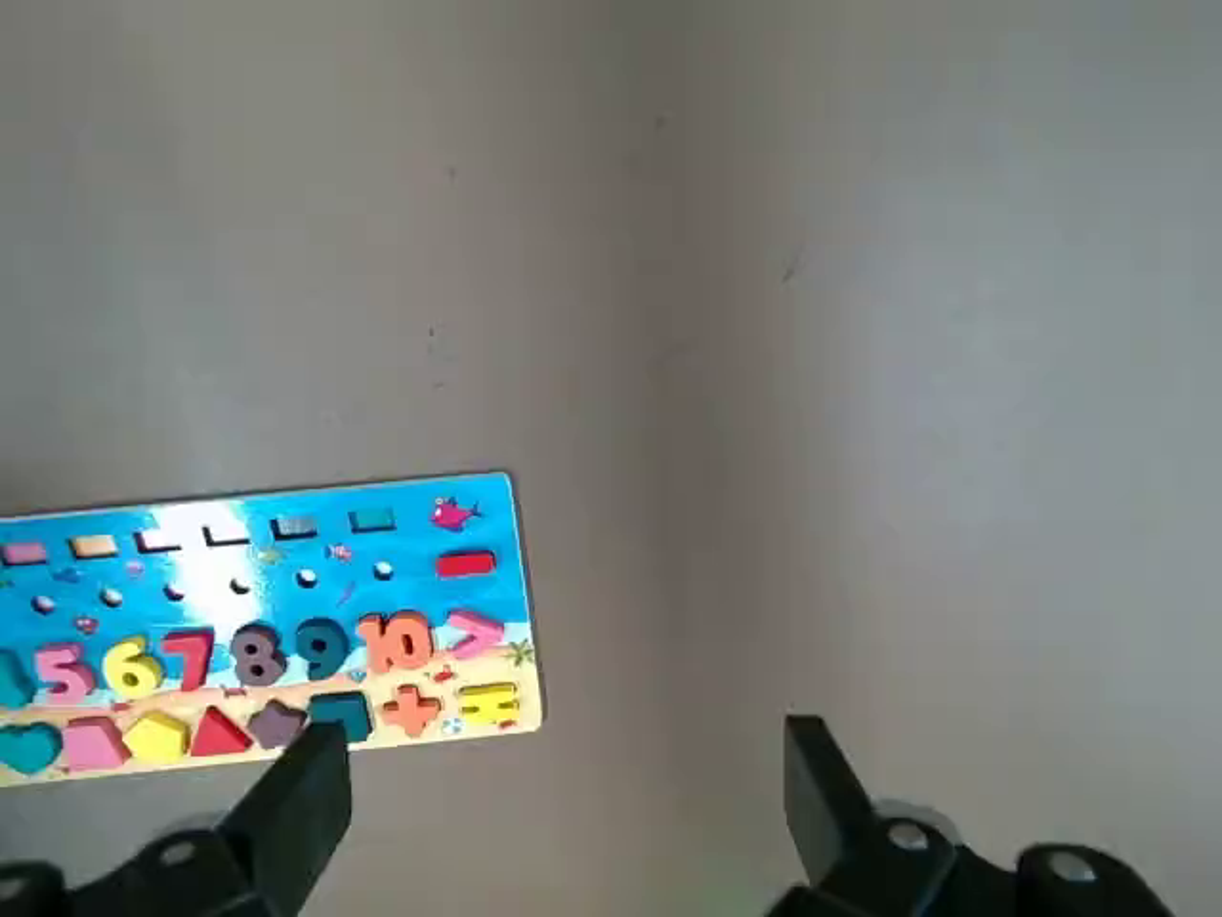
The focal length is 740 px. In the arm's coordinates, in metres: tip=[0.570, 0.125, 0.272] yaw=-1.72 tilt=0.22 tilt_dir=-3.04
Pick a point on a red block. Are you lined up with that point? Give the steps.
Red block: at (464, 562)
Going straight down, the gripper lands at: (571, 403)
Gap right in the picture ≈ -0.065 m
Gap up in the picture ≈ -0.093 m
Picture right, in the arm's axes = (cos(yaw), sin(yaw)) = (cos(-1.72), sin(-1.72)) = (-0.149, -0.989)
Picture up, in the arm's axes = (-sin(yaw), cos(yaw)) = (0.989, -0.149)
Move = gap right · picture right + gap up · picture up = -0.065 · (-0.149, -0.989) + (-0.093) · (0.989, -0.149) = (-0.082, 0.078) m
Goal = tip + move = (0.570, 0.125) + (-0.082, 0.078) = (0.488, 0.203) m
Distance to move = √((-0.082)² + 0.078²) = 0.113 m
Lined up (within 0.02 m)? 0.113 ≥ 0.02, so no
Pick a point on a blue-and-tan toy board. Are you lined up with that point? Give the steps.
Blue-and-tan toy board: at (180, 635)
Going straight down, the gripper lands at: (571, 403)
Gap right in the picture ≈ -0.237 m
Gap up in the picture ≈ -0.135 m
Picture right, in the arm's axes = (cos(yaw), sin(yaw)) = (cos(-1.72), sin(-1.72)) = (-0.149, -0.989)
Picture up, in the arm's axes = (-sin(yaw), cos(yaw)) = (0.989, -0.149)
Move = gap right · picture right + gap up · picture up = -0.237 · (-0.149, -0.989) + (-0.135) · (0.989, -0.149) = (-0.098, 0.255) m
Goal = tip + move = (0.570, 0.125) + (-0.098, 0.255) = (0.472, 0.380) m
Distance to move = √((-0.098)² + 0.255²) = 0.273 m
Lined up (within 0.02 m)? 0.273 ≥ 0.02, so no
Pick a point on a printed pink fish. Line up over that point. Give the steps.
Printed pink fish: at (451, 516)
Going straight down, the gripper lands at: (571, 403)
Gap right in the picture ≈ -0.070 m
Gap up in the picture ≈ -0.064 m
Picture right, in the arm's axes = (cos(yaw), sin(yaw)) = (cos(-1.72), sin(-1.72)) = (-0.149, -0.989)
Picture up, in the arm's axes = (-sin(yaw), cos(yaw)) = (0.989, -0.149)
Move = gap right · picture right + gap up · picture up = -0.070 · (-0.149, -0.989) + (-0.064) · (0.989, -0.149) = (-0.053, 0.079) m
Goal = tip + move = (0.570, 0.125) + (-0.053, 0.079) = (0.517, 0.204) m
Distance to move = √((-0.053)² + 0.079²) = 0.095 m
Lined up before moving (within 0.02 m)? 0.095 ≥ 0.02, so no
